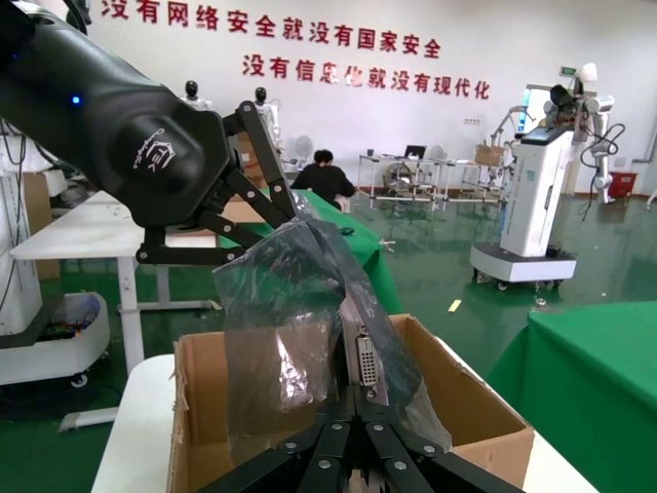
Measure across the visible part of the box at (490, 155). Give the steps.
Physical span ≈ 36.4 cm
Opposite edges: (475, 154), (502, 156)
Span in pixels = √((502 − 475)² + (156 − 154)²) = 27 px
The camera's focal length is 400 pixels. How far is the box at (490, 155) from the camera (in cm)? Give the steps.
Distance from the camera = focal length × physical span / span in pixels = 400 × 36.4 / 27 = 539.3 cm
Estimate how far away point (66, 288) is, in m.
2.67
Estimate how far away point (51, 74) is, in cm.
21.3
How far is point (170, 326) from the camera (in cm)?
223.1
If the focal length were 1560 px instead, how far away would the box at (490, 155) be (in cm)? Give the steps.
Distance from the camera = focal length × physical span / span in pixels = 1560 × 36.4 / 27 = 2103.1 cm
